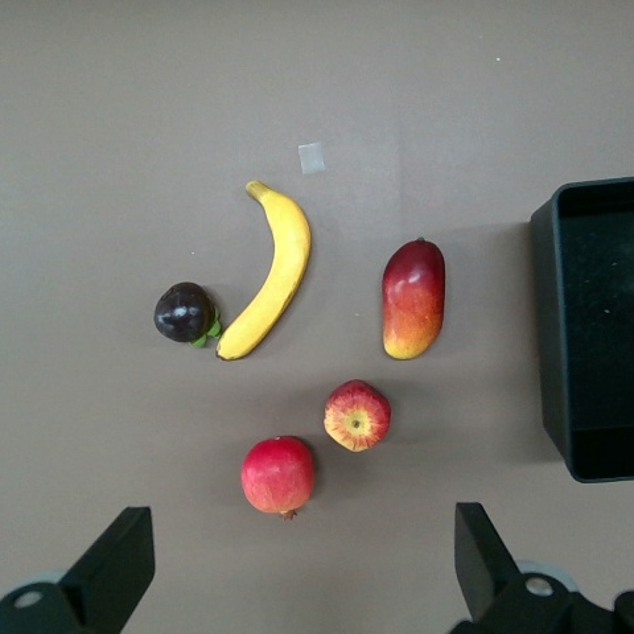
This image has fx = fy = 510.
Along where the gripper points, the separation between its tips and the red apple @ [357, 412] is 34.4 cm.
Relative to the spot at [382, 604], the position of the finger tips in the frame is higher.
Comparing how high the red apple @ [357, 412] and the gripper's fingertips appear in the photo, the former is higher.
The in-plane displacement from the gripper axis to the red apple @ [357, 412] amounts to 2.7 cm to the right and 5.8 cm down.
